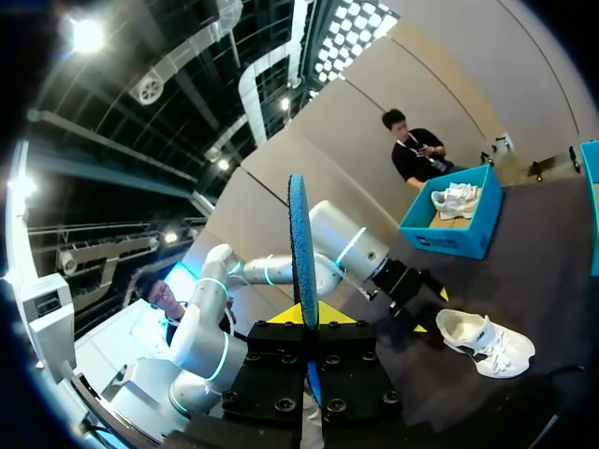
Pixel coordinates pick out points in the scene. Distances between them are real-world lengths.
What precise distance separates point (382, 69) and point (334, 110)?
0.757m

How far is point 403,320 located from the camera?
579 millimetres

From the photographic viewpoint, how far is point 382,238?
1.938 meters

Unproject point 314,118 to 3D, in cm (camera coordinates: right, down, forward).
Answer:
(1.2, -111.8, 175.1)

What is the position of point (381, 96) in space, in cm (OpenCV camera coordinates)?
(71.0, -138.0, 161.3)

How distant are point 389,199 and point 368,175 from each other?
0.348 m

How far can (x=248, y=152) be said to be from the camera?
227.12 inches

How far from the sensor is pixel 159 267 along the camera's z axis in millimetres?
4692

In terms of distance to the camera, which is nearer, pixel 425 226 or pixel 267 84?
pixel 425 226

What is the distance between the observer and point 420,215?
31.12 inches

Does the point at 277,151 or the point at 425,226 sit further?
the point at 277,151

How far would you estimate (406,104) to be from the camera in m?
1.593

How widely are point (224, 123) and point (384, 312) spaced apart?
5941 millimetres

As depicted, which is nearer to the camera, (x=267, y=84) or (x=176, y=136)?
(x=176, y=136)

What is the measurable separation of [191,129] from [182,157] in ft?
3.149

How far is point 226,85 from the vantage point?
11.586 feet

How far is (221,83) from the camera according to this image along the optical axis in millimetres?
3351
